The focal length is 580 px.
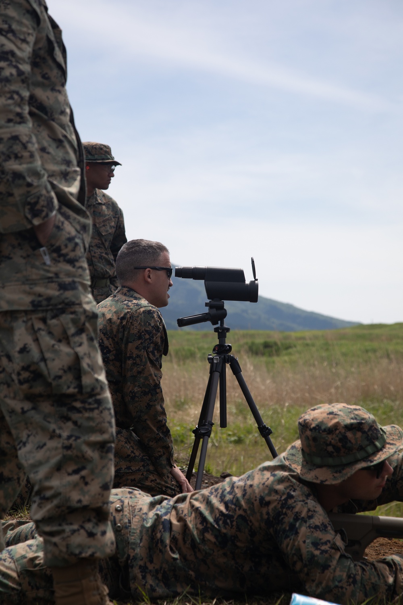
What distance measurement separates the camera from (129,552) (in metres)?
2.36

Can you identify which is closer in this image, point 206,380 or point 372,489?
point 372,489

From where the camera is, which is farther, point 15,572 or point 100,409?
point 15,572

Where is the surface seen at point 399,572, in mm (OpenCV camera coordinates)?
(787, 1074, 2293)

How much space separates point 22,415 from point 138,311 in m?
1.70

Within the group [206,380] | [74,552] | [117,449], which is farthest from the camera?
[206,380]

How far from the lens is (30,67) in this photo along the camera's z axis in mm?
1913

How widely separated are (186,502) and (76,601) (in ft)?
2.40

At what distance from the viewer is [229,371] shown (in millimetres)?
10609

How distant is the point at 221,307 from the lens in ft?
12.6

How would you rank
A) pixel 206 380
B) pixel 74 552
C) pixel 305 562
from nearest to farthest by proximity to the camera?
pixel 74 552 < pixel 305 562 < pixel 206 380

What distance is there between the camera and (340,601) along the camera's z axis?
209cm

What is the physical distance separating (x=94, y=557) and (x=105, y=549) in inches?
1.7

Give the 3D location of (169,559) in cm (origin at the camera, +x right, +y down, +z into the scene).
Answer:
(-13, 104, 235)

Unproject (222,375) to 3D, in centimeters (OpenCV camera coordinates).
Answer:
(15, 51, 401)

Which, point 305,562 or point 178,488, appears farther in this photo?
point 178,488

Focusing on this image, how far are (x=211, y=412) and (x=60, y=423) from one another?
209 centimetres

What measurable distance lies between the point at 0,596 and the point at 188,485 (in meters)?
1.51

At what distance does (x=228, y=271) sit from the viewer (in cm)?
376

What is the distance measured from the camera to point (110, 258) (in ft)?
16.5

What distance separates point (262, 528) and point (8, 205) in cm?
150

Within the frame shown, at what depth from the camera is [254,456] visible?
245 inches

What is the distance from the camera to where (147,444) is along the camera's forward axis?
353 cm
